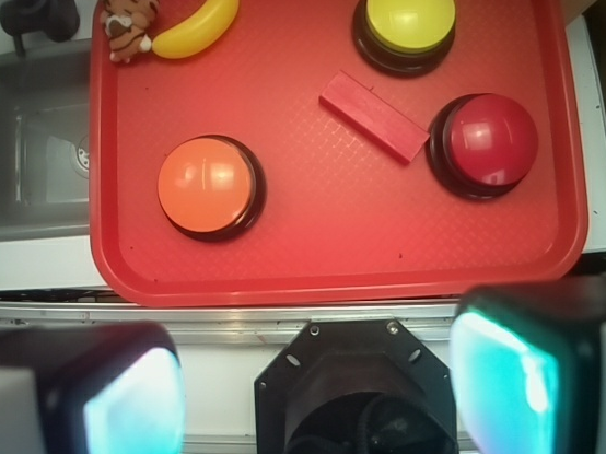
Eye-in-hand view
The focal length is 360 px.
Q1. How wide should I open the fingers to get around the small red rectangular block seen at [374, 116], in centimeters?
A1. 3.1 cm

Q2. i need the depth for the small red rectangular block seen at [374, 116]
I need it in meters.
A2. 0.290 m

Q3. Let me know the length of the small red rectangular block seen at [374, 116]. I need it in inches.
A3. 3.6 in

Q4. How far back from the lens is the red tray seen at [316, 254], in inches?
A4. 11.7 in

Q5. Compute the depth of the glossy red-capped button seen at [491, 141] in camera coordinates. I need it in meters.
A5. 0.270 m

